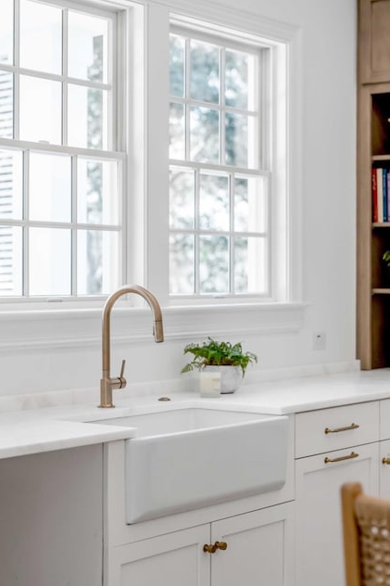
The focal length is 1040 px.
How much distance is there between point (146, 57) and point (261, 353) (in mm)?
1308

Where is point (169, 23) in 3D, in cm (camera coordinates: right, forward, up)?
(-10, 394, 103)

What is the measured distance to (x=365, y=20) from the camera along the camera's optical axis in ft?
15.9

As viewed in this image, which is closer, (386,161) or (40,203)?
(40,203)

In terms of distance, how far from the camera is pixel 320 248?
4.65m

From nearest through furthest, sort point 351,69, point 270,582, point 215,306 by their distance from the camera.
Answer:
1. point 270,582
2. point 215,306
3. point 351,69

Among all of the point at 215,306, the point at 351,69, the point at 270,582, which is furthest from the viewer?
the point at 351,69

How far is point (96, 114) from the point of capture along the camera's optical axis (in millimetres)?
3755

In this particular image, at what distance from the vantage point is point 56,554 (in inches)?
115

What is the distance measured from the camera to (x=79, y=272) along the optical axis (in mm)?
3669

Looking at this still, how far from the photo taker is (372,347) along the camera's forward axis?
4899mm

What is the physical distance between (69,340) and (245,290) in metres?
1.17

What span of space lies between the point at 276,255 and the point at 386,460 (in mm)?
1013

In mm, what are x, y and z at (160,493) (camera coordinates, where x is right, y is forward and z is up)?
(-94, 2923, -555)

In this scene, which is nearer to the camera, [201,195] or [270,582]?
[270,582]

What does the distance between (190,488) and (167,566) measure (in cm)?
23

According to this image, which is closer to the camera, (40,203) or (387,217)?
(40,203)

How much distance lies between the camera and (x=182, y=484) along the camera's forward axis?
9.81ft

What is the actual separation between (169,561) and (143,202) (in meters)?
1.33

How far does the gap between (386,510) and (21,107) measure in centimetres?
243

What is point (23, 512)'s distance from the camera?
299 centimetres

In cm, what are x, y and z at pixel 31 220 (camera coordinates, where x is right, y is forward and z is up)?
(-54, 349, 24)

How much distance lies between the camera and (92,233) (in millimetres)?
3715
